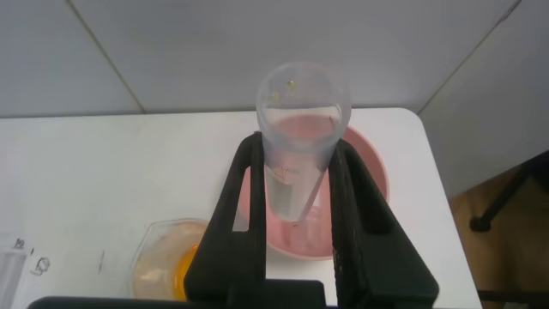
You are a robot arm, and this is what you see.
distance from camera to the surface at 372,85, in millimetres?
Around 354 millimetres.
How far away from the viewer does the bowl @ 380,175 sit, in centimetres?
Roughly 27 centimetres from the viewpoint.
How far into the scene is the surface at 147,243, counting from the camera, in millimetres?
It's 308 millimetres away.
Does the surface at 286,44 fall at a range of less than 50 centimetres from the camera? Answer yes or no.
Yes.
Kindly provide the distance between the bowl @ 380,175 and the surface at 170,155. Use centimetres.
It's about 25 centimetres.
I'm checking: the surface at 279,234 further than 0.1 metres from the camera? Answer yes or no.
Yes.
